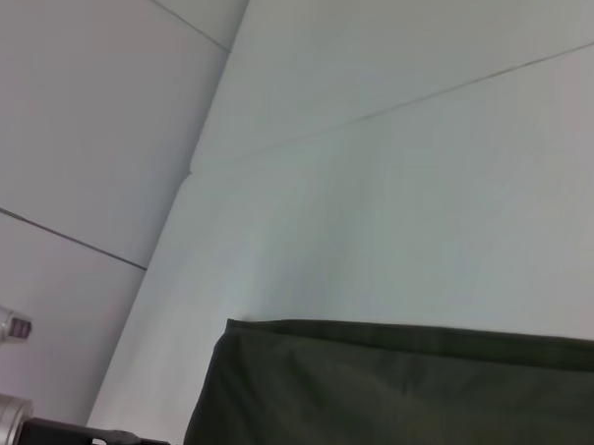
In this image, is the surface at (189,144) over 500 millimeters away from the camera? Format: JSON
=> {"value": true}
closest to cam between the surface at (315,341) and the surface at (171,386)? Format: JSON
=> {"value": "surface at (315,341)"}
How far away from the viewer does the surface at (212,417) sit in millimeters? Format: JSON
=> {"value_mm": 553}
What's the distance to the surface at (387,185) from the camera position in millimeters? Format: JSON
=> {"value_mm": 510}
